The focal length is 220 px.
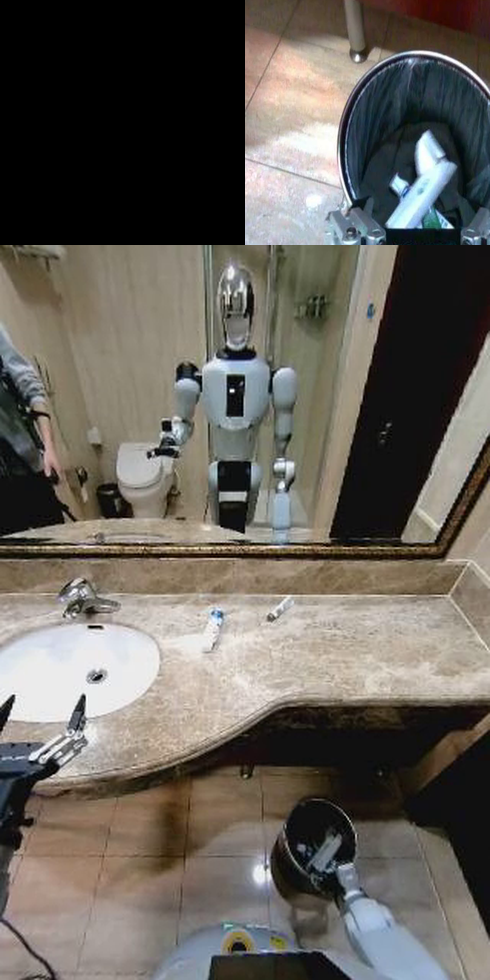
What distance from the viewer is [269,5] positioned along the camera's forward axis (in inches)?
30.88

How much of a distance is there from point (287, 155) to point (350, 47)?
287 mm

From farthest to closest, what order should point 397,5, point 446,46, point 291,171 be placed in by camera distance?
point 446,46
point 291,171
point 397,5

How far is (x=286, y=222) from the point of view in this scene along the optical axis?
1.715 feet

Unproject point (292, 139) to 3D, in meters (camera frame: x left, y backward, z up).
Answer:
(0.188, -0.601, -0.033)

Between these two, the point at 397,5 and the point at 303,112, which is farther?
the point at 303,112

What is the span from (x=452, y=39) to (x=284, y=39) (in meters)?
0.530

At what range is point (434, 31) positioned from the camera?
70.3 centimetres

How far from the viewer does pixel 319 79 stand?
2.184 feet

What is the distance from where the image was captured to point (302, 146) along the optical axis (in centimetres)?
59.2

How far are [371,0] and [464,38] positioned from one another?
36.9cm

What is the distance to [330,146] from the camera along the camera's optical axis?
1.923 ft

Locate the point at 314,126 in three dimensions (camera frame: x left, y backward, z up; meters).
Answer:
(0.138, -0.611, -0.008)

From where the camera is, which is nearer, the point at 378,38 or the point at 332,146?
the point at 332,146

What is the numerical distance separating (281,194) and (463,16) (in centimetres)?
50.4

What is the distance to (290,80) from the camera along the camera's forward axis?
671 mm

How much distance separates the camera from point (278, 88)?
26.08 inches

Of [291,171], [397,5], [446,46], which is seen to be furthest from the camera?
[446,46]

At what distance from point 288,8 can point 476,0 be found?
23.72 inches

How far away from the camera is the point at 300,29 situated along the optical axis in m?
0.740

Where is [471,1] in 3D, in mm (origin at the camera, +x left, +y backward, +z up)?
(-200, -400, 177)

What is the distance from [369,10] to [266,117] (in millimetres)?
403
